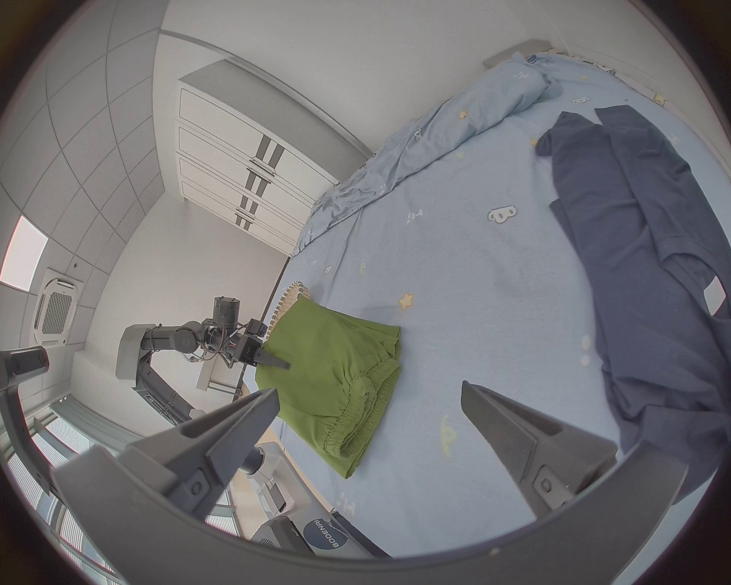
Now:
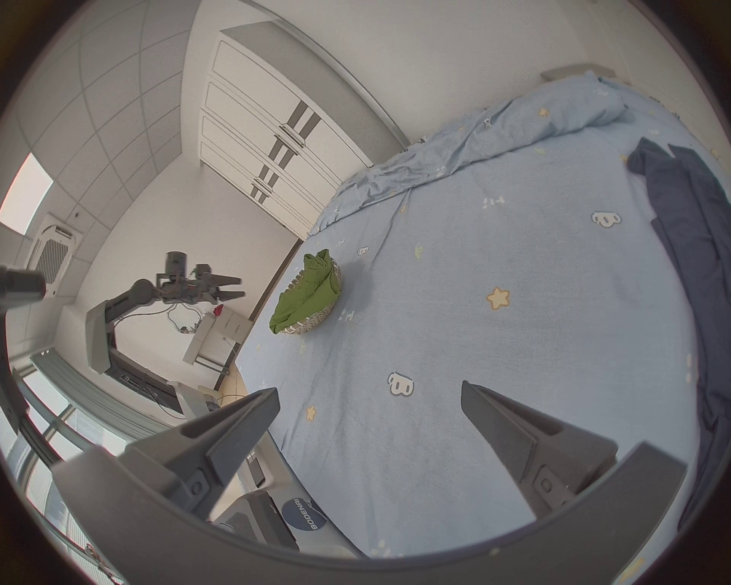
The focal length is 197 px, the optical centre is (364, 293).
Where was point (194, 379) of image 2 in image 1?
[210, 403]
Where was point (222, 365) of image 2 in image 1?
[234, 387]
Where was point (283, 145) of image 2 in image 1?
[256, 176]
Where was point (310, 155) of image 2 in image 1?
[282, 182]
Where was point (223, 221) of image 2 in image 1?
[215, 251]
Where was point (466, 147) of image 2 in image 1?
[400, 163]
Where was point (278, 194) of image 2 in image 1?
[261, 219]
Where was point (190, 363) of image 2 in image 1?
[204, 390]
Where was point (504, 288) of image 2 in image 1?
[410, 292]
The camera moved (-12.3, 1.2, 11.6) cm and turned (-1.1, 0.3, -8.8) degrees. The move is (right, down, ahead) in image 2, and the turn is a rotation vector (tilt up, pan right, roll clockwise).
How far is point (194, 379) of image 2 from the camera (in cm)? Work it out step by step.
Match in image 1: (210, 403)
Lens distortion: too large to triangulate
Estimated depth ≈ 241.9 cm
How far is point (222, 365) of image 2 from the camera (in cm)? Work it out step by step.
Match in image 1: (234, 387)
Lens distortion: too large to triangulate
Estimated depth ≈ 278.8 cm
